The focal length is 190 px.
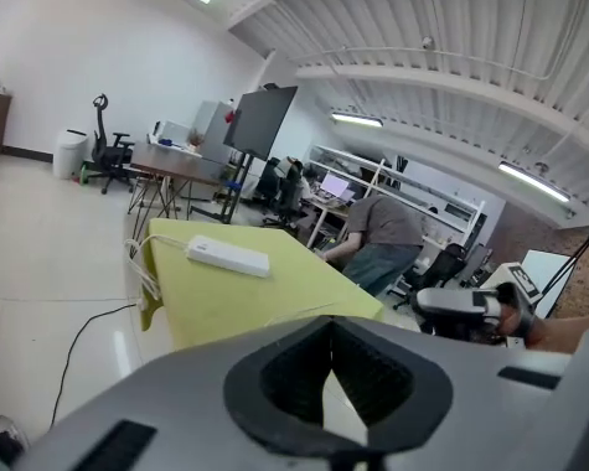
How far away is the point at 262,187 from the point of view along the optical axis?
3777 millimetres

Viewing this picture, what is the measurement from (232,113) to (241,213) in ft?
5.161

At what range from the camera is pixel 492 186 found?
2.179 metres

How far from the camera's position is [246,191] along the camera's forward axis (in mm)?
3654

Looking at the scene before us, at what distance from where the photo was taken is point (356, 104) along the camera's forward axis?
3183 mm

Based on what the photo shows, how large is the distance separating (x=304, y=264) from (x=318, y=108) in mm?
4417

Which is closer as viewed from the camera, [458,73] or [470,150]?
[458,73]

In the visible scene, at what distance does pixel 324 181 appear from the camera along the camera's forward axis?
12.074 feet

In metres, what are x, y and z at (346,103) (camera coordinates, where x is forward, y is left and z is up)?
(3.526, -1.068, 2.973)

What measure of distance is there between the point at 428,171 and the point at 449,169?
6.144 feet

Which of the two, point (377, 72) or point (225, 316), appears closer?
point (225, 316)

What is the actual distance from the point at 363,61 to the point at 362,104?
1.349 m

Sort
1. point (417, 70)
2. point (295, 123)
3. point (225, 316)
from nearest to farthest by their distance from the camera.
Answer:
point (225, 316)
point (417, 70)
point (295, 123)

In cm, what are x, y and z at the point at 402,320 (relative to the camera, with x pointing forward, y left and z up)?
(196.9, -130.4, -108.5)

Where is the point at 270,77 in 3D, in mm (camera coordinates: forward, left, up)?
(2821, 538, 2858)

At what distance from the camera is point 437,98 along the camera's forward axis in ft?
5.910

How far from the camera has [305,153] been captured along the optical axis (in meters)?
4.231

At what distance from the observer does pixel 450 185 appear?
12.839ft

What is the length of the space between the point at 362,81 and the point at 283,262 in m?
3.469

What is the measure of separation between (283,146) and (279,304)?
155.87 inches

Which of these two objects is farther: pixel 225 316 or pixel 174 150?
pixel 174 150

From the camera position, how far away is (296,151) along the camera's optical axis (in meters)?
4.089

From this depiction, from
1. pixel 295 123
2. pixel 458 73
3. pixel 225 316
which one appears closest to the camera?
pixel 225 316
